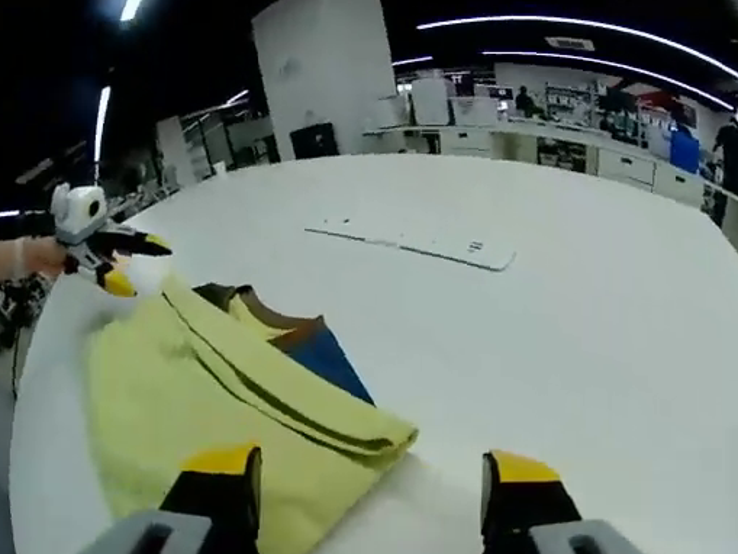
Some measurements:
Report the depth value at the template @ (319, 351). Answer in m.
0.213 meters
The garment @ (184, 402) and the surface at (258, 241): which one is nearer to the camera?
the garment @ (184, 402)
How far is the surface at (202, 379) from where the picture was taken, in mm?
202 millimeters
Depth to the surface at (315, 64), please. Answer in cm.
227.9 centimeters
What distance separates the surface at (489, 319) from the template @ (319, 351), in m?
0.132 meters
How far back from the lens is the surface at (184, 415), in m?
0.174 meters
